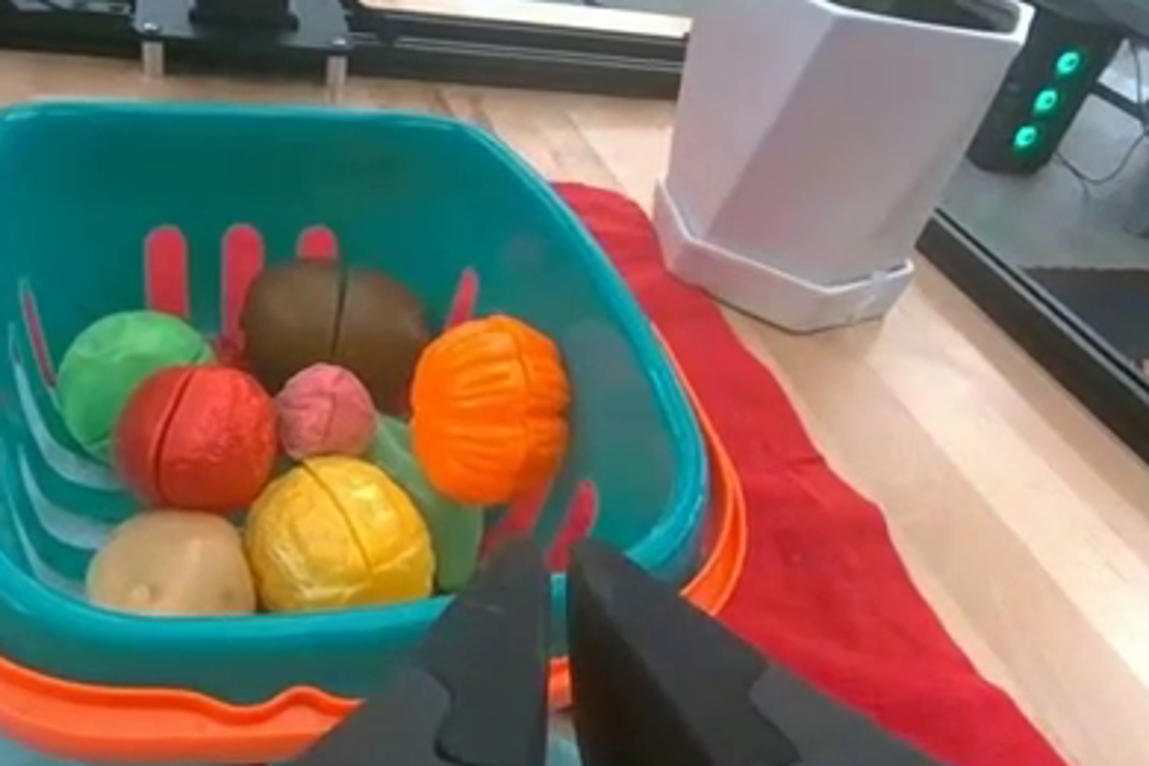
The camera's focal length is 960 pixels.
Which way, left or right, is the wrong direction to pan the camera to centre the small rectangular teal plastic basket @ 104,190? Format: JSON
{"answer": "right"}

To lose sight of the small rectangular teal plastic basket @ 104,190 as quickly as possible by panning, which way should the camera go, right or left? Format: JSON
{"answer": "right"}

